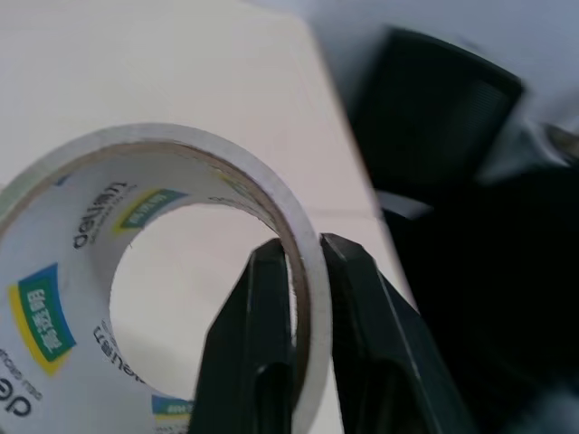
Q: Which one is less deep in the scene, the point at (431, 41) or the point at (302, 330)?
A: The point at (302, 330), I think.
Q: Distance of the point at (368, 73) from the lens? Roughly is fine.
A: It's about 34 in away.
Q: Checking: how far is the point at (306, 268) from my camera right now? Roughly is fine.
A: It's about 3 in away.
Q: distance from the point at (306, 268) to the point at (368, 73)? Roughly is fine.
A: The distance is about 35 in.
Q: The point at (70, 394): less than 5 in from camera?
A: yep
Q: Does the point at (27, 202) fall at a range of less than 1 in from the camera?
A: nope
